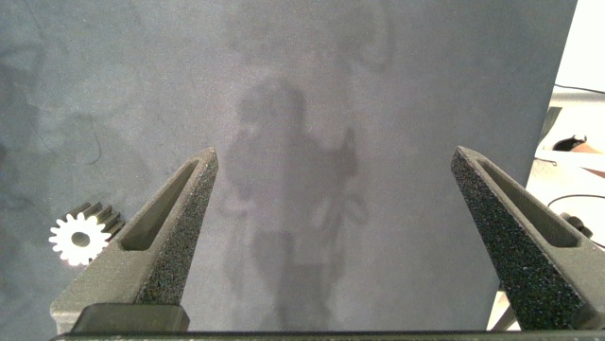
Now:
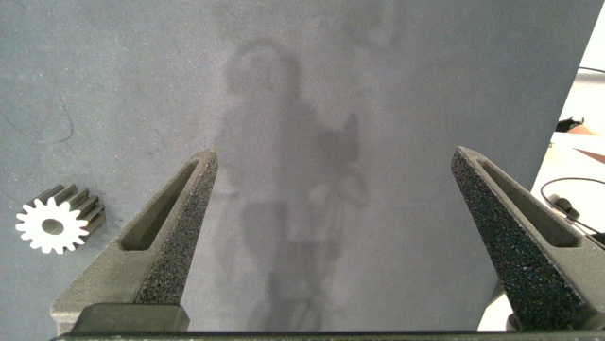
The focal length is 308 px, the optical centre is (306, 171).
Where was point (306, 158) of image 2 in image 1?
[307, 175]
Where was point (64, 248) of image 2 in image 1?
[89, 259]
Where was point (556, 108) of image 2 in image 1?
[537, 124]
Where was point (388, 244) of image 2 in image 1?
[388, 256]
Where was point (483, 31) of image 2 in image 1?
[462, 58]
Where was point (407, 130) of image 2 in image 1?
[399, 147]
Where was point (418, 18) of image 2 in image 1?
[402, 49]
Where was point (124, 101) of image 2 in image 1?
[145, 128]
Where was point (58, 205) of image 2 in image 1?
[86, 219]
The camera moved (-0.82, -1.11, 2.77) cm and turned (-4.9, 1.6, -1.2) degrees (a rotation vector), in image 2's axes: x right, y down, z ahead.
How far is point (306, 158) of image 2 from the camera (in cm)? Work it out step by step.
Same point in image 1: (307, 175)
Lens distortion: small
Corrected for the turn = (307, 175) rotated by (4.9, -1.6, 1.2) degrees = (299, 149)
Disparity in y = 149 − 158 = -9 px, too small to triangulate
Estimated depth ≈ 29.1 cm
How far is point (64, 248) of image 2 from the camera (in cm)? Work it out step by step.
Same point in image 1: (89, 259)
Lens distortion: small
Corrected for the turn = (89, 259) rotated by (4.9, -1.6, 1.2) degrees = (79, 228)
Disparity in y = 228 − 248 = -20 px
Pixels from centre = 228 − 171 = 57 px
Depth = (focal length × move down − pixels from centre × move ahead) ÷ disparity = (308 × (-1.11) − 57 × 2.77) ÷ (-20) = (-341.88 − 157.89) ÷ (-20) = -499.77 ÷ (-20) = 25.0 cm
